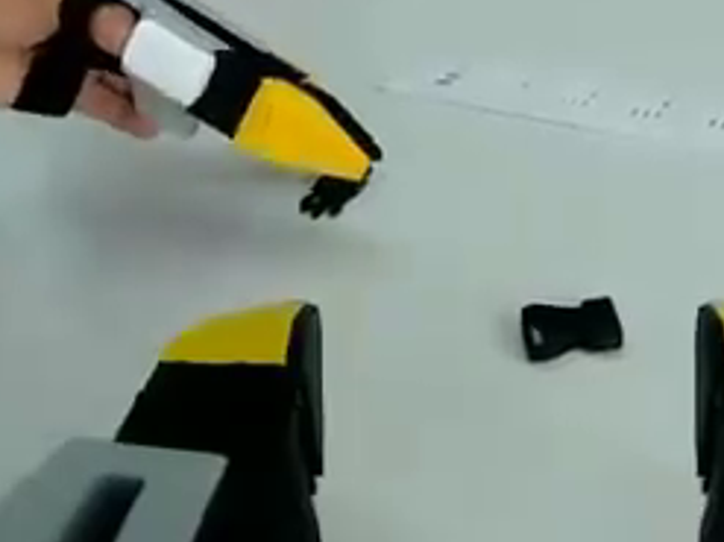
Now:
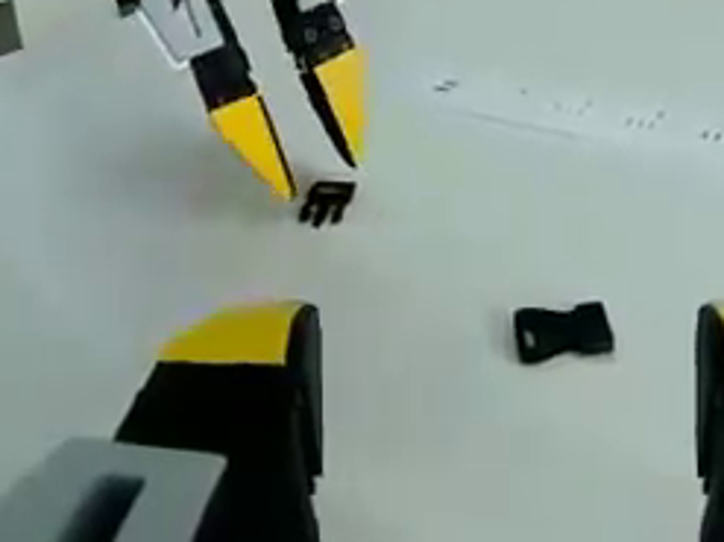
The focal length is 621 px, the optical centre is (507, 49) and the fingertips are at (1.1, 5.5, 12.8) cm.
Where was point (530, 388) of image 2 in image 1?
[537, 386]
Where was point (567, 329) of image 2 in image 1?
[575, 325]
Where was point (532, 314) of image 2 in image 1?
[539, 311]
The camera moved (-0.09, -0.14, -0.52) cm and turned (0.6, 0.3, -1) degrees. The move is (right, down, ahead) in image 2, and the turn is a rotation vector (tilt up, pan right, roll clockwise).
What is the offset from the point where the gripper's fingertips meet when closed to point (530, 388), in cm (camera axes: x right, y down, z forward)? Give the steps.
Same point in image 1: (537, 386)
Lens distortion: too large to triangulate
Estimated depth ≈ 15.8 cm
Right of the camera ≈ 0.7 cm
Down from the camera ≈ 9.7 cm
From the fingertips = (right, down, depth) - fingertips = (0.7, 9.7, 15.8) - (1.1, 5.5, 12.8) = (-0.4, 4.2, 3.0) cm
Would closing now pinch that exact spot? no
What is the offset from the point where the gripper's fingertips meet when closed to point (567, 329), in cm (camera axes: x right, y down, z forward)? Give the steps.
Same point in image 1: (575, 325)
Lens distortion: too large to triangulate
Estimated depth ≈ 17.3 cm
Right of the camera ≈ 1.8 cm
Down from the camera ≈ 8.5 cm
From the fingertips = (right, down, depth) - fingertips = (1.8, 8.5, 17.3) - (1.1, 5.5, 12.8) = (0.7, 3.0, 4.5) cm
Would closing now pinch that exact spot? no
